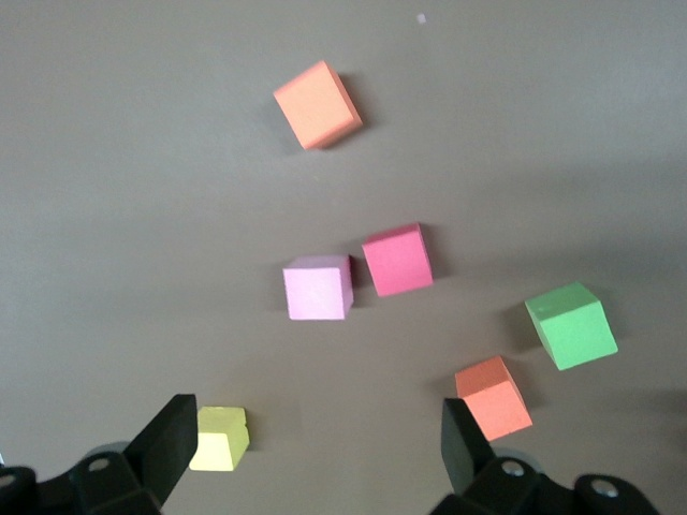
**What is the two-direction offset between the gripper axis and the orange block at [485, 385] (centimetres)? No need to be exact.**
Right by 16cm, down by 10cm

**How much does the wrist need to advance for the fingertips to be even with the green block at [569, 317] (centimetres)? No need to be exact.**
Approx. 25cm

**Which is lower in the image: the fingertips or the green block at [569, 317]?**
The fingertips

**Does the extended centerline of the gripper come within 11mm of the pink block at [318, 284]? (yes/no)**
No

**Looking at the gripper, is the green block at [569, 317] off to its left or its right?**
Right

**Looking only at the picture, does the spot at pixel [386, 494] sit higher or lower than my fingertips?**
Lower

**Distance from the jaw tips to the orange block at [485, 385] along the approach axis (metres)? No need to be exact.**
Approx. 0.29m

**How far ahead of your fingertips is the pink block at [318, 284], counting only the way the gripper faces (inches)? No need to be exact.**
Approx. 12in

